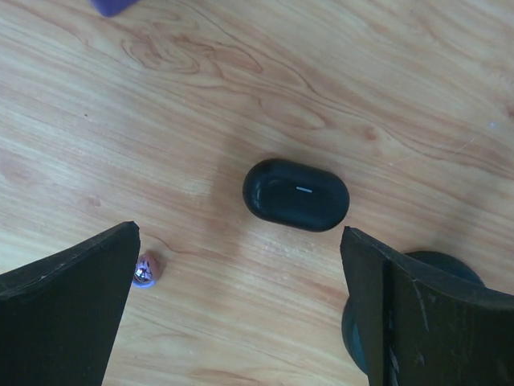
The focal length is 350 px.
I'm curious how long the glossy black charging case is. In centimetres, please. Return JSON.
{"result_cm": 6.6}
Let's figure out how wide the glossy black charging case is. In centimetres, please. Return JSON.
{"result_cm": 3.7}
